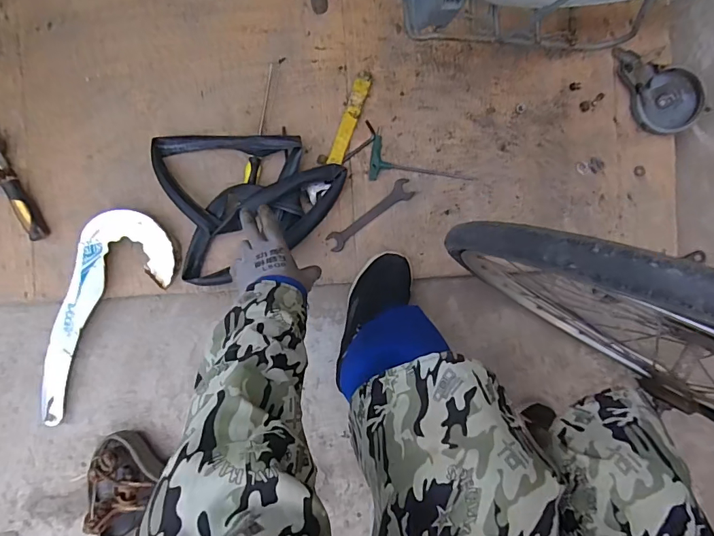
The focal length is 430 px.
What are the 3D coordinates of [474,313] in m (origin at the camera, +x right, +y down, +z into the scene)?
(0.217, 0.085, 0.793)

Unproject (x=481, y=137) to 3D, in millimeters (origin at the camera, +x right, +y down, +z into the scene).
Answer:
(216, -227, 744)

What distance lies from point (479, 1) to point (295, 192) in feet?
1.315

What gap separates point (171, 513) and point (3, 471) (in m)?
0.815

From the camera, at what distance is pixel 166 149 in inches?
29.45

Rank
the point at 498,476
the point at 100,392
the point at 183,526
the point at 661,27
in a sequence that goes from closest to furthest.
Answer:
the point at 183,526, the point at 498,476, the point at 661,27, the point at 100,392

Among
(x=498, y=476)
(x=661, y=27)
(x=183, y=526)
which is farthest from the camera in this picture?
(x=661, y=27)

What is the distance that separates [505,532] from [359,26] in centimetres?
75.3

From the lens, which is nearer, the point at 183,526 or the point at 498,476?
the point at 183,526

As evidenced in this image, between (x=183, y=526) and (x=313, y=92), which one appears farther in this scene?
(x=313, y=92)

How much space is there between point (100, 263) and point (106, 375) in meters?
0.223

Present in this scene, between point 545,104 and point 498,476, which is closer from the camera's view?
point 498,476

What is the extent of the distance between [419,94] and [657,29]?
410 mm

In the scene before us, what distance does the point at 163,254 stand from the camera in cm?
74.9

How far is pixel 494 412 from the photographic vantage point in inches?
14.16

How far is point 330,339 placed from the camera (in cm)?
79.3

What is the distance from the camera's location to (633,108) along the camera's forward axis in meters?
0.712

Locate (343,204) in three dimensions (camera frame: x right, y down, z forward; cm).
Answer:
(-2.4, -11.3, 76.2)

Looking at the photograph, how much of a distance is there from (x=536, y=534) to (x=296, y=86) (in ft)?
2.351

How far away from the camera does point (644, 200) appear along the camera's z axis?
2.397 ft

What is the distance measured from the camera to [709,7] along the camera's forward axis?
732mm

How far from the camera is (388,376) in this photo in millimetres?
430

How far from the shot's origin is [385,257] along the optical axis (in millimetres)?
726
